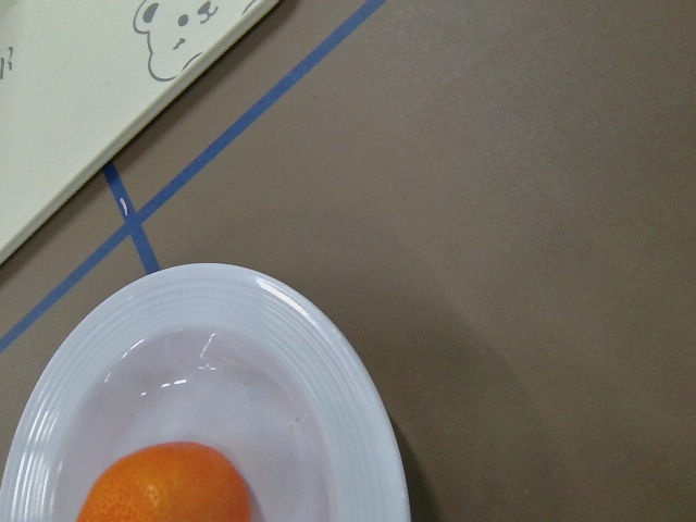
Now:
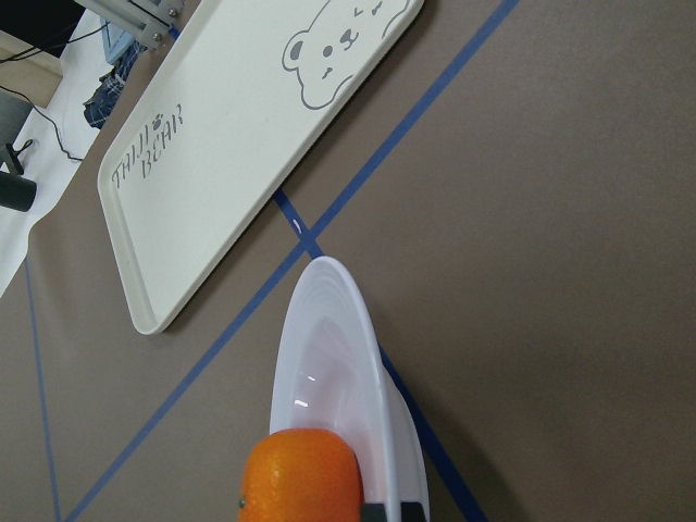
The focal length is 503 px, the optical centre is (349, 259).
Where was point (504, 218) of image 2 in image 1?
[332, 226]
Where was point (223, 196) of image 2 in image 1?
[46, 161]
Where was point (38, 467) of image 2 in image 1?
out of view
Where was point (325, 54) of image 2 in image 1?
[180, 23]
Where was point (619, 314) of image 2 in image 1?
[422, 335]
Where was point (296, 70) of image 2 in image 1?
[147, 34]
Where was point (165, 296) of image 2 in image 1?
out of view
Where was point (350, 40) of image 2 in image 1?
[208, 14]
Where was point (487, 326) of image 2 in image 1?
hidden
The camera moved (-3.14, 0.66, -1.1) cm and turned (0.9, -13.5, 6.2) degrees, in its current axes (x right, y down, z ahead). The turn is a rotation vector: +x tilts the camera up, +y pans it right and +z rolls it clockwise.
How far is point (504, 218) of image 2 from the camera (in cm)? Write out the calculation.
In image 1: (332, 226)
Lens distortion: small
Corrected for the turn = (332, 226) rotated by (-0.9, 13.5, -6.2) degrees = (449, 229)
Parallax in x = 449 − 504 = -55 px
Pixels from centre = 449 − 349 = 100 px
Depth = (focal length × move right − pixels from centre × move ahead) / parallax = (503 × (-3.14) − 100 × (-1.1)) / (-55) = (-1579.42 − (-110)) / (-55) = -1469.42 / (-55) = 26.7 cm
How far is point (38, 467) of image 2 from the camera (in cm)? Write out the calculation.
In image 1: out of view, so can't triangulate
Depth ≈ 53.9 cm
